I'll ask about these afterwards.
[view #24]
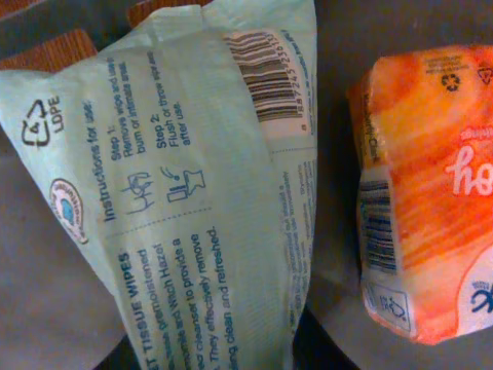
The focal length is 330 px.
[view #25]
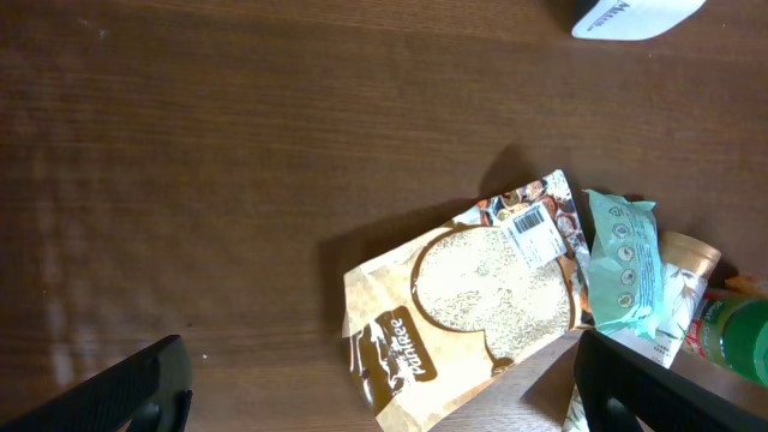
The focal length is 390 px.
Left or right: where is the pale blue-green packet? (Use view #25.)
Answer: Right
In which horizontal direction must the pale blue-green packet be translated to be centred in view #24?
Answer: Right
